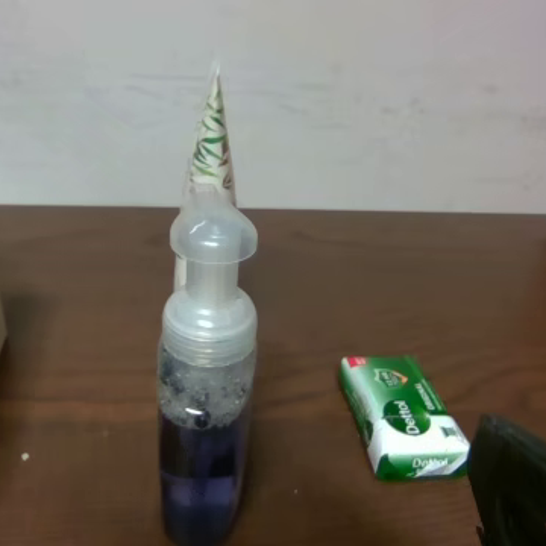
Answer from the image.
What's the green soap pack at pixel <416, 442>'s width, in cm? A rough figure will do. 5 cm
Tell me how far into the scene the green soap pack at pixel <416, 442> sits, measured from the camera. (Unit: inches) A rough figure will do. 11 in
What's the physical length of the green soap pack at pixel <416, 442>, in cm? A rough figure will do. 8 cm
